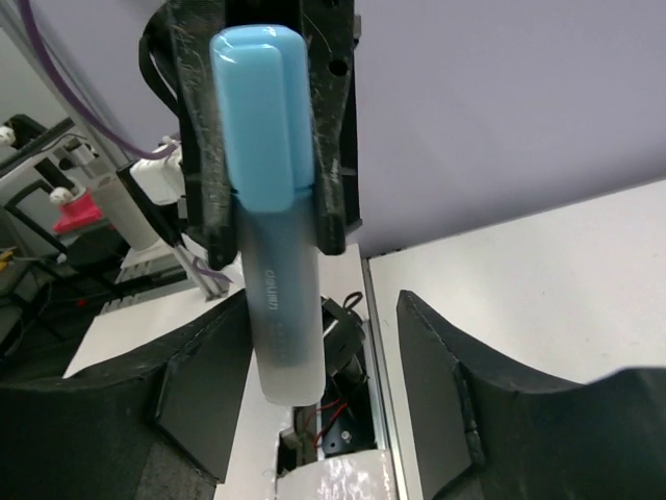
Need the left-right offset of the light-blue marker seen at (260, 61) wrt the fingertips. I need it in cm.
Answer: left by 1.3
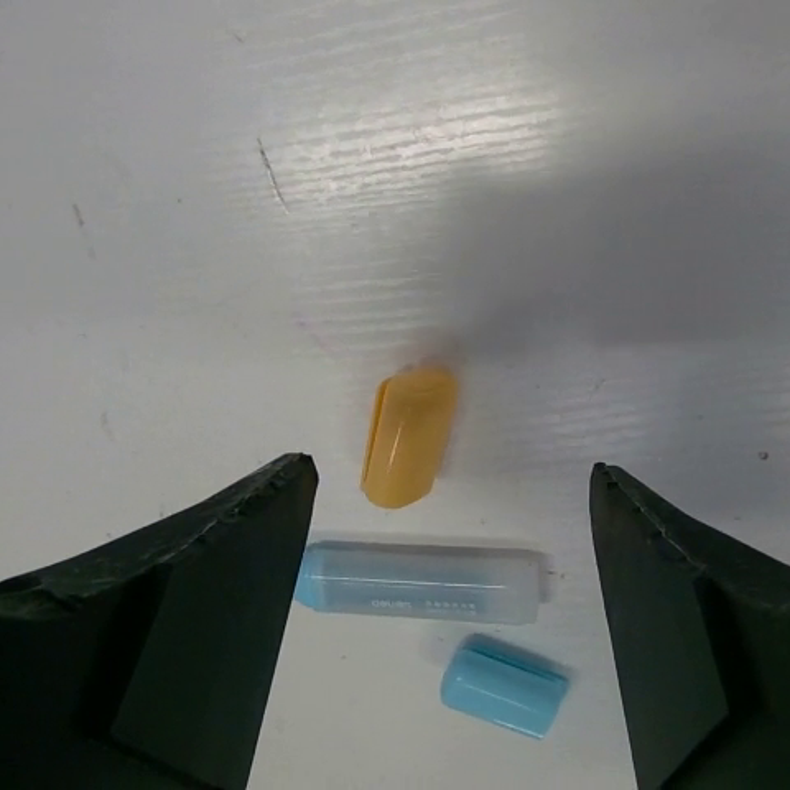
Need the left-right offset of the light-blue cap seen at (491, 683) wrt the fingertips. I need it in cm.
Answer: right by 1.2
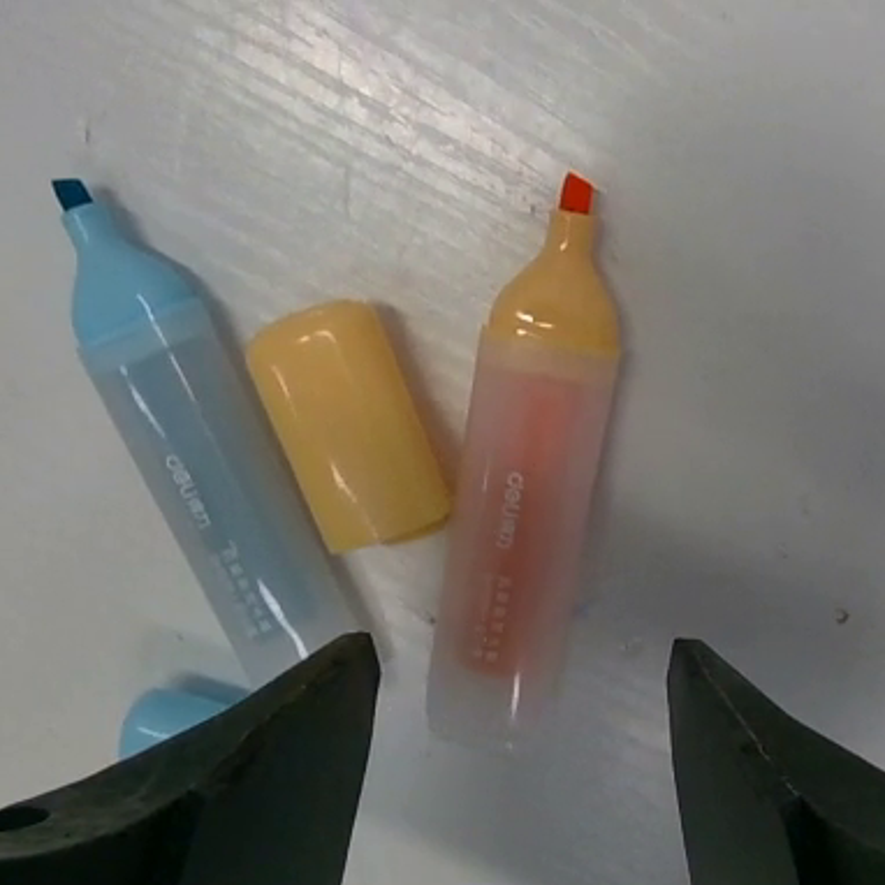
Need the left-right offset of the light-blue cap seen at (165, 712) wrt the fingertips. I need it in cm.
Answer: left by 6.8
